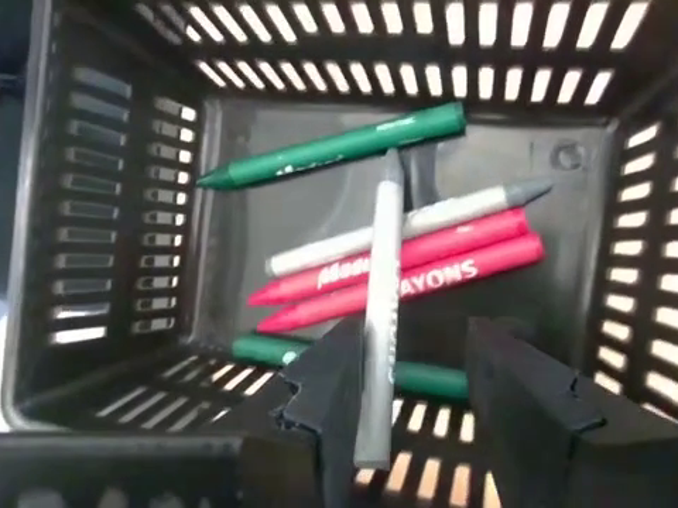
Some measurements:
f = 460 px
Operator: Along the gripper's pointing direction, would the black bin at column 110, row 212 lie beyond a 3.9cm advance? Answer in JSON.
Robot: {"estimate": false}
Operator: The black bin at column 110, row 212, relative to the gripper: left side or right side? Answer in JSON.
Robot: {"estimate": "left"}
